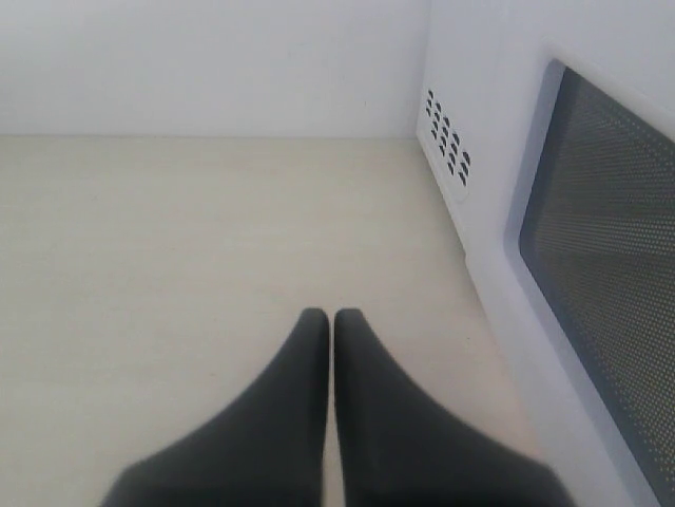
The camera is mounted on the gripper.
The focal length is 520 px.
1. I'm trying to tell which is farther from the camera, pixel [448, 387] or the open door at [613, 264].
Pixel [448, 387]
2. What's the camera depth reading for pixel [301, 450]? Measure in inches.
Roughly 2.4 inches
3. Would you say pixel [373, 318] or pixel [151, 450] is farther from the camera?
Pixel [373, 318]
